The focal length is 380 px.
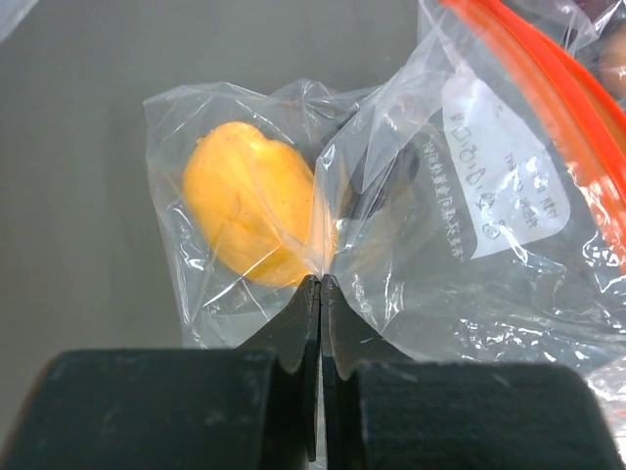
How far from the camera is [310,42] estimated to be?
10.22 inches

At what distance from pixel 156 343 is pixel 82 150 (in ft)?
0.377

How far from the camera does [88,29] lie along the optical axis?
0.220m

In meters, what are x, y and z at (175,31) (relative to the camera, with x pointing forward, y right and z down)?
(0.234, -0.088, -0.126)

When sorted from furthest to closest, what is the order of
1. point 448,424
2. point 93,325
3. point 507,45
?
point 93,325
point 507,45
point 448,424

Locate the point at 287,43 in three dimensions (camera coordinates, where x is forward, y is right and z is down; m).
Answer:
(0.254, -0.021, -0.128)

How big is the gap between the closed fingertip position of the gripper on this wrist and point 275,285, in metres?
0.045

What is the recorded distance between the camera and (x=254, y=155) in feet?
0.582

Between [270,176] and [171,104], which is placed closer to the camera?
[270,176]

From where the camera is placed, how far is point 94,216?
208mm

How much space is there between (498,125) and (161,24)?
204 millimetres

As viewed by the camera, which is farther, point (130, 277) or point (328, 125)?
point (328, 125)

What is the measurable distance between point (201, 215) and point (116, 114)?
9.4cm

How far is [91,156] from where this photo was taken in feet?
0.694

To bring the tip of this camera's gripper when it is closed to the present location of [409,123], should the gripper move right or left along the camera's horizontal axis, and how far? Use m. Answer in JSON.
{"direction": "right", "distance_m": 0.048}

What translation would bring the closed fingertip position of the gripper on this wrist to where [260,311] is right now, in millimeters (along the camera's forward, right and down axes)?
(53, -31, 21)

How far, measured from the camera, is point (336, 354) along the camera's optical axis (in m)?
0.075

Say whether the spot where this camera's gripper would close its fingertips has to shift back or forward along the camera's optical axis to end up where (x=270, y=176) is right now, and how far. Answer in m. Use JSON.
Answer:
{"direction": "forward", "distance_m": 0.028}

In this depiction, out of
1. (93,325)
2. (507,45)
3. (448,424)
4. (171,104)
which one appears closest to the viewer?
(448,424)

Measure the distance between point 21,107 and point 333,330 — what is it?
0.221 metres

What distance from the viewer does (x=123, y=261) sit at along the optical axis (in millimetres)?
209

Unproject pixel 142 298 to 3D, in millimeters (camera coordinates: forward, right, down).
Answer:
(209, -97, 34)

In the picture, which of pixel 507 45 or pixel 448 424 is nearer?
pixel 448 424

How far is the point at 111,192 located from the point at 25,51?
0.090m

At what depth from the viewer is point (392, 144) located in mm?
211

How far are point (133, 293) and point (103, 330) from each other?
0.95 inches

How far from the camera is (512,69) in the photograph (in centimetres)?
16.8
